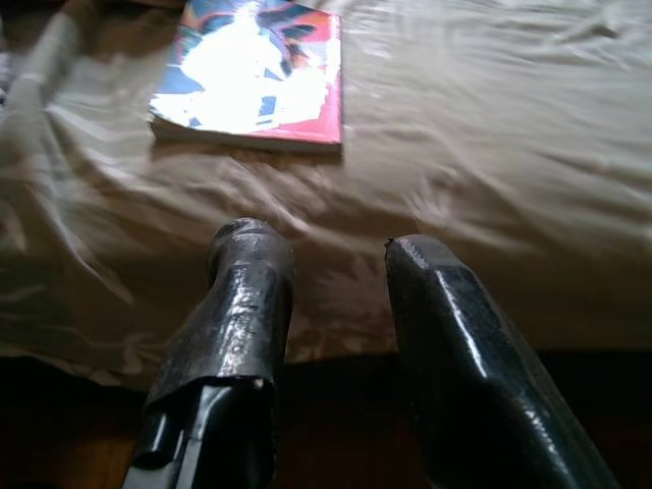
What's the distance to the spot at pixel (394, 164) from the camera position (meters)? 0.334 meters.
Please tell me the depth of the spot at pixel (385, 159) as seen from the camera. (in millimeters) 336 millimeters.
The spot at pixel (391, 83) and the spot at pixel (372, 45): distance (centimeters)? 6.9 centimeters.
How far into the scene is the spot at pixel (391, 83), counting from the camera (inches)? 15.6 inches.
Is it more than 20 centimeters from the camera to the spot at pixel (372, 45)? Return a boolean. True
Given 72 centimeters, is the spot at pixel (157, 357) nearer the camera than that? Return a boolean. True
